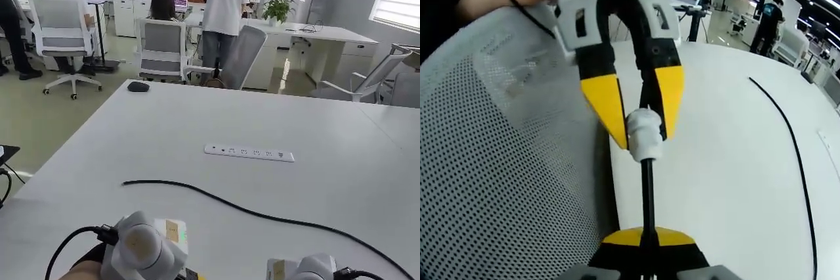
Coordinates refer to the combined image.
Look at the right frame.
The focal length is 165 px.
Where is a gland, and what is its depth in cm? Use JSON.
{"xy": [644, 134], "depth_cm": 10.3}
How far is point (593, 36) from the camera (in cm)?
8.0
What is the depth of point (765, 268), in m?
0.143
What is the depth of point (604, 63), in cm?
8.9
